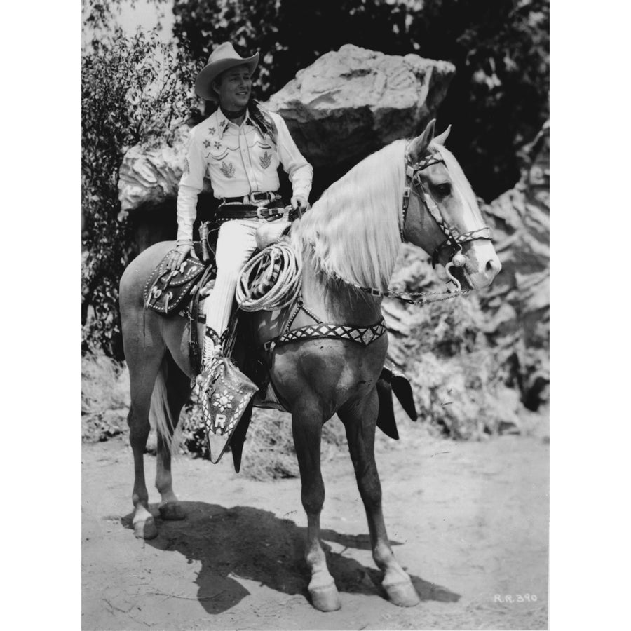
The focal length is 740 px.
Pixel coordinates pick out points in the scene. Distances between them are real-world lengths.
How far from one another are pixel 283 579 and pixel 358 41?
10.4 ft

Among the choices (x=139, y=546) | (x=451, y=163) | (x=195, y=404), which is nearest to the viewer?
(x=451, y=163)

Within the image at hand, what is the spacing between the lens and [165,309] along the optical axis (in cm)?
409

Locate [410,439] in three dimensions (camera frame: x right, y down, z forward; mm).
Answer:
(606, 789, 4746)

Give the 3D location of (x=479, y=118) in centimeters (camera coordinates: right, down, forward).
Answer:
(103, -124, 467)

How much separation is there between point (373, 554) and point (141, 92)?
3.00m

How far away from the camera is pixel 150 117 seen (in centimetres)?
456

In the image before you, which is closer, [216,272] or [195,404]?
[216,272]

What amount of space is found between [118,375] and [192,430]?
2.06ft

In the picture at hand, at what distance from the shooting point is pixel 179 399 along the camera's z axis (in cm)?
458

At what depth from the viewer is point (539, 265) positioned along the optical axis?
4297 mm

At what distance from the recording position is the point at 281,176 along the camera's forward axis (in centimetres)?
468

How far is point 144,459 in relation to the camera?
15.9 ft

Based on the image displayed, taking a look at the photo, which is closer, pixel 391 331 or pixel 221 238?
pixel 221 238

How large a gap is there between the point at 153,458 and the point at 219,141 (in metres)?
2.12

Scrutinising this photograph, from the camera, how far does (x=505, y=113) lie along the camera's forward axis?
4570 millimetres

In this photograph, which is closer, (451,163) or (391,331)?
(451,163)

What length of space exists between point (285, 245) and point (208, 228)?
67 cm

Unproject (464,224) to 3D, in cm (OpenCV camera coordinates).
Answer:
(66, -40, 329)

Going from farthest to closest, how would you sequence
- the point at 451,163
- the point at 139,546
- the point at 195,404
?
the point at 195,404
the point at 139,546
the point at 451,163

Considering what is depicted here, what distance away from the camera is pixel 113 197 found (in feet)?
15.4

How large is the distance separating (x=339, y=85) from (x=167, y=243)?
1452 millimetres

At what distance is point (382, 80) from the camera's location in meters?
4.64
